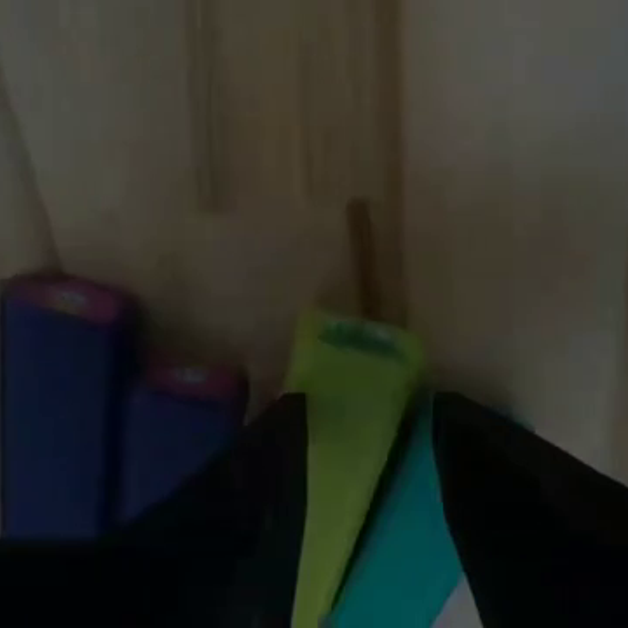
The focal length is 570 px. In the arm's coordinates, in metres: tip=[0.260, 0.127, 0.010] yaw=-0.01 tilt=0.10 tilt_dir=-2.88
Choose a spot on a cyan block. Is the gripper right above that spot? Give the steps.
Cyan block: pixel (396, 545)
Where the gripper would land: (373, 417)
Offset right in the picture ≈ 0.005 m
Offset up in the picture ≈ -0.029 m
Picture right, in the arm's axes = (cos(yaw), sin(yaw)) = (cos(-0.01), sin(-0.01)) = (1.000, -0.010)
Picture up, in the arm's axes = (-sin(yaw), cos(yaw)) = (0.010, 1.000)
Move = offset right × picture right + offset up × picture up = 0.005 × (1.000, -0.010) + (-0.029) × (0.010, 1.000) = (0.005, -0.029) m
New position = tip + move = (0.260, 0.127) + (0.005, -0.029) = (0.265, 0.098) m
Distance to move = √(0.005² + (-0.029)²) = 0.029 m
Lined up (within 0.02 m)? 0.029 ≥ 0.02, so no
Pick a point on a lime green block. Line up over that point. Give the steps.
Lime green block: pixel (346, 410)
Where the gripper would land: (373, 417)
Offset right in the picture ≈ -0.005 m
Offset up in the picture ≈ 0.002 m
Picture right, in the arm's axes = (cos(yaw), sin(yaw)) = (cos(-0.01), sin(-0.01)) = (1.000, -0.010)
Picture up, in the arm's axes = (-sin(yaw), cos(yaw)) = (0.010, 1.000)
Move = offset right × picture right + offset up × picture up = -0.005 × (1.000, -0.010) + 0.002 × (0.010, 1.000) = (-0.005, 0.002) m
New position = tip + move = (0.260, 0.127) + (-0.005, 0.002) = (0.255, 0.129) m
Distance to move = √((-0.005)² + 0.002²) = 0.005 m
Lined up already (within 0.02 m)? 0.005 < 0.02, so yes
